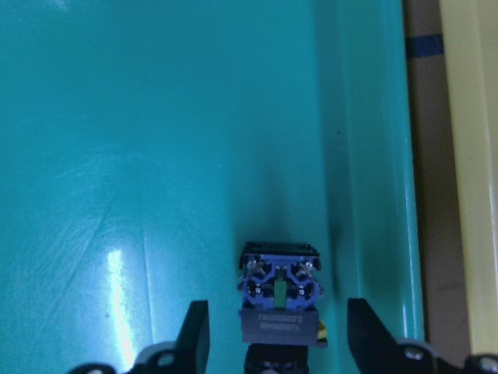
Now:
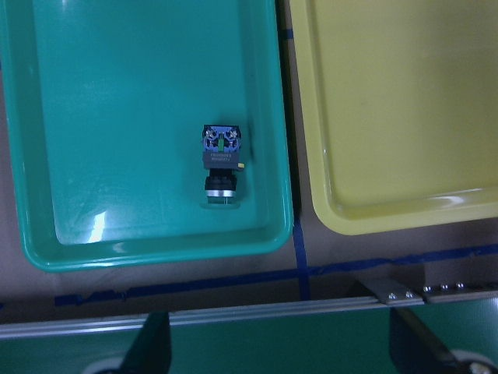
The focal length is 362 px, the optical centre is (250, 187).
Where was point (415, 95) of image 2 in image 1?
out of view
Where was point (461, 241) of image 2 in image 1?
out of view
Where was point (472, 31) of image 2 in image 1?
out of view
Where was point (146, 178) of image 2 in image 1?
out of view
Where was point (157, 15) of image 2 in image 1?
[172, 98]
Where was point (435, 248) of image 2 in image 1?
out of view
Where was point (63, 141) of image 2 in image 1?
out of view
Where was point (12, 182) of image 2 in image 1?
out of view
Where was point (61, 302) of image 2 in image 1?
out of view
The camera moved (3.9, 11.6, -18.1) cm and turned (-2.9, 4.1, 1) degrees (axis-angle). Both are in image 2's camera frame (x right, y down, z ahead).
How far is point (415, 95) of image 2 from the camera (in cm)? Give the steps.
In image 1: out of view, so can't triangulate
Depth by eye ~ 36.9 cm
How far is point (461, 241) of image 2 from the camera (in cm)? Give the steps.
In image 1: out of view, so can't triangulate
Depth by eye ~ 37.3 cm
